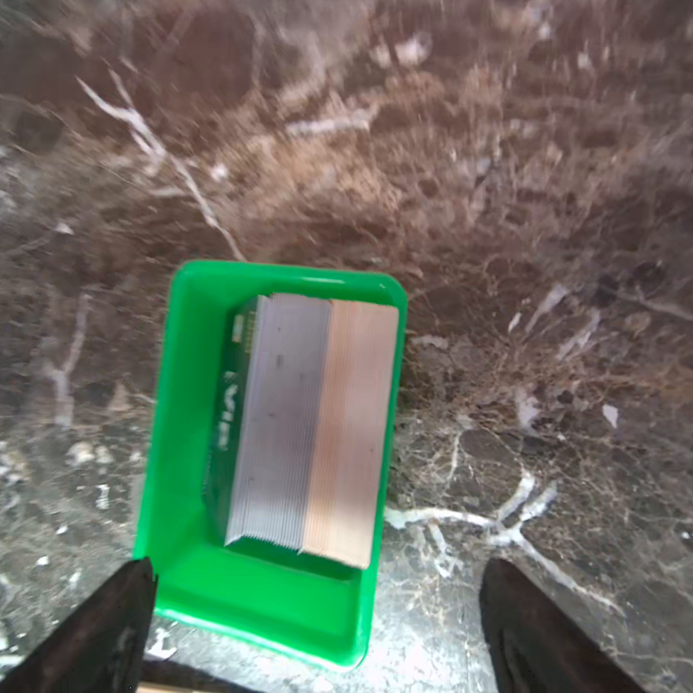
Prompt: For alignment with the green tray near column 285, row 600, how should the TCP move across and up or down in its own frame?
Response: It's 0.010 m to the left and 0.067 m down in the gripper's frame.

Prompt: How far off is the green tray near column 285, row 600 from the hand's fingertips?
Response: The green tray near column 285, row 600 is 0.079 m away.

